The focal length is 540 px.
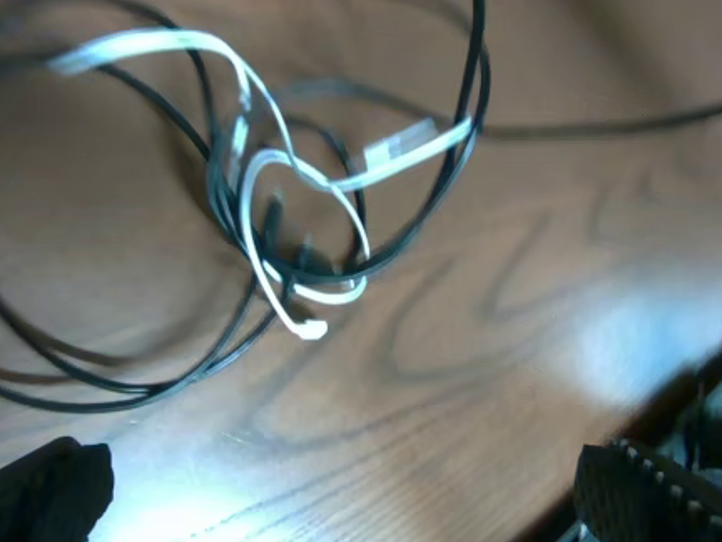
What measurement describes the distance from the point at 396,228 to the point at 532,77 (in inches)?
7.81

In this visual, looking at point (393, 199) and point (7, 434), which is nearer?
point (7, 434)

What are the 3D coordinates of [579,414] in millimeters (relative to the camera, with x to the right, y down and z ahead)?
(172, 113, 431)

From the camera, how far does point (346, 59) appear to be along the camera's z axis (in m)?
0.35

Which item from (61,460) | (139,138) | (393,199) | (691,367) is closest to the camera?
(61,460)

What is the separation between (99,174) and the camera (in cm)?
26.5

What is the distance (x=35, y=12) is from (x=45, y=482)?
0.853 ft

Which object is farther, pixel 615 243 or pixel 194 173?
pixel 615 243

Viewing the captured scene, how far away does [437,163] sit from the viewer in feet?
1.26

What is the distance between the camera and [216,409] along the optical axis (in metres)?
0.28

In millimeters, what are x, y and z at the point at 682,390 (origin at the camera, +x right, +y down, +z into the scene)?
(301, 112, 511)

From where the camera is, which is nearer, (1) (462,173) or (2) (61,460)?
(2) (61,460)

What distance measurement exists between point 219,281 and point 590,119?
1.206 feet

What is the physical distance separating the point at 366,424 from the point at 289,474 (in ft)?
0.18

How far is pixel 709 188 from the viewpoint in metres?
0.58

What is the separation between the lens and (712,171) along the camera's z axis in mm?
590

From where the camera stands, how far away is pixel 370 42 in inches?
14.36

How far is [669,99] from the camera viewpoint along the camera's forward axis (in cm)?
56.2

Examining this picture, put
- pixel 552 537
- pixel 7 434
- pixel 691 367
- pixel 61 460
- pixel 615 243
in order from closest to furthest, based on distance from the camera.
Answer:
pixel 61 460, pixel 7 434, pixel 552 537, pixel 615 243, pixel 691 367

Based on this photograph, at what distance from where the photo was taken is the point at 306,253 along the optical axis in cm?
32.0

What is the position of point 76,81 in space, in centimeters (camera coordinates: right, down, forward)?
(-14.1, -9.4, 26.4)

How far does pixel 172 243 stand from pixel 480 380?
226 mm

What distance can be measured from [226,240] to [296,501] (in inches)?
5.88
